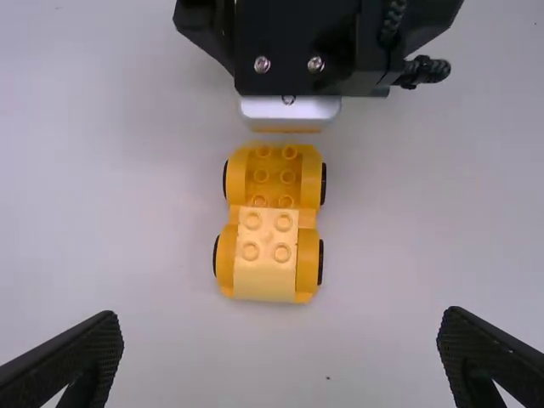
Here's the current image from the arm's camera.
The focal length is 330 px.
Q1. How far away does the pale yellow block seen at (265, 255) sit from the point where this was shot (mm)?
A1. Approximately 168 mm.

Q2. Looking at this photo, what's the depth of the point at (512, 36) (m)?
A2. 0.246 m.

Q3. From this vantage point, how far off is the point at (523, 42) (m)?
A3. I'd say 0.244 m.

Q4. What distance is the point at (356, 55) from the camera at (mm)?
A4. Approximately 116 mm.

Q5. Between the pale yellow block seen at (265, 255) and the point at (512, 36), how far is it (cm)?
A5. That's roughly 24.9 cm.

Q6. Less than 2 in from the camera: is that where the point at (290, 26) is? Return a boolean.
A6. False

